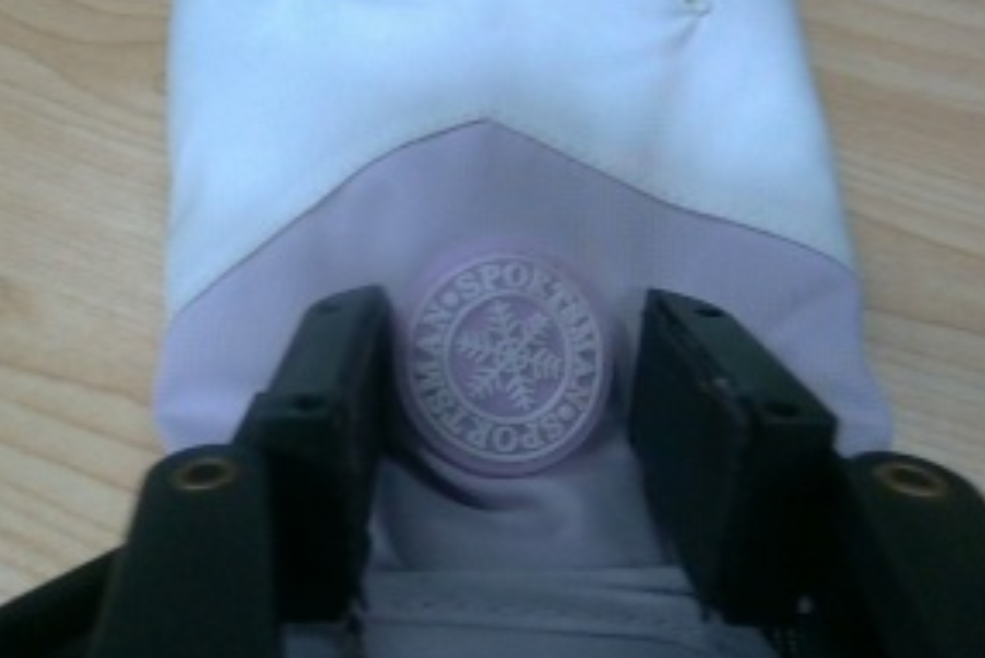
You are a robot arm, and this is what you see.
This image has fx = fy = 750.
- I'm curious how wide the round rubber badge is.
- Approximately 2.6 cm
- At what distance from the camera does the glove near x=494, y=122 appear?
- Approximately 10.9 cm
